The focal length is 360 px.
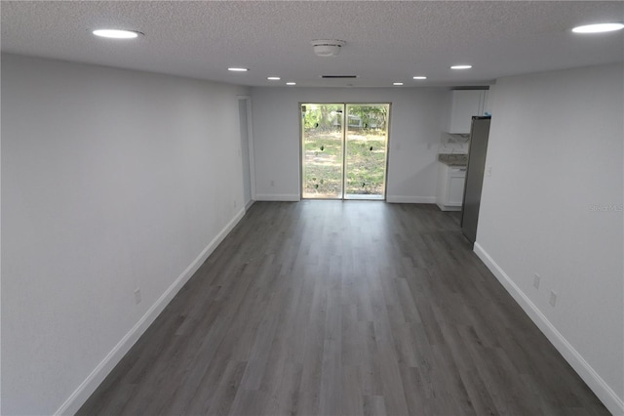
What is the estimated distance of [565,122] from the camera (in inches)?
120

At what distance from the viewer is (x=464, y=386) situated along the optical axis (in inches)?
106

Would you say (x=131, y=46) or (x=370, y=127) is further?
(x=370, y=127)

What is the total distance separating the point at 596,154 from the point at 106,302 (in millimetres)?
3802

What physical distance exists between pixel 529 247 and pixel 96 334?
3877 millimetres

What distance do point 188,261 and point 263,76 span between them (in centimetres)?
229

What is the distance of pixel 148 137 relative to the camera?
3.33 meters

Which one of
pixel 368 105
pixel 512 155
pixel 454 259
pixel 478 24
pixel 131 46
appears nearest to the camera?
pixel 478 24

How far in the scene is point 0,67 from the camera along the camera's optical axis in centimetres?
181

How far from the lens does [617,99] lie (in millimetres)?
2498

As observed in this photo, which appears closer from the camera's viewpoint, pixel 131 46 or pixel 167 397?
pixel 131 46

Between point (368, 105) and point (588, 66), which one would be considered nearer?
point (588, 66)

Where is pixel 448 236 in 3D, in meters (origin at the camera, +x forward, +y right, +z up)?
(5.75, 2.16, -0.45)

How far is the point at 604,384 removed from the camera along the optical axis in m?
2.52

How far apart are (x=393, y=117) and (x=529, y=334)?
16.0 feet

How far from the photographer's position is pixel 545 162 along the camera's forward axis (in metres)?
3.32

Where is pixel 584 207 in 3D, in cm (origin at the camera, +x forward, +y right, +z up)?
(277, 207, 0)

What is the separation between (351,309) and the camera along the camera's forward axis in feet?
12.2

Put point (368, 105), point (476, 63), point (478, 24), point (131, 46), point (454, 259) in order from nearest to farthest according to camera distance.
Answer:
1. point (478, 24)
2. point (131, 46)
3. point (476, 63)
4. point (454, 259)
5. point (368, 105)

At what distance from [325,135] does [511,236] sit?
4414 millimetres

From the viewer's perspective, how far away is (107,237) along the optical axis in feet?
8.98

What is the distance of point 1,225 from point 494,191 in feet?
15.2

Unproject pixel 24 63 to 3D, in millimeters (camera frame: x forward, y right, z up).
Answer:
(1960, -1542, 772)
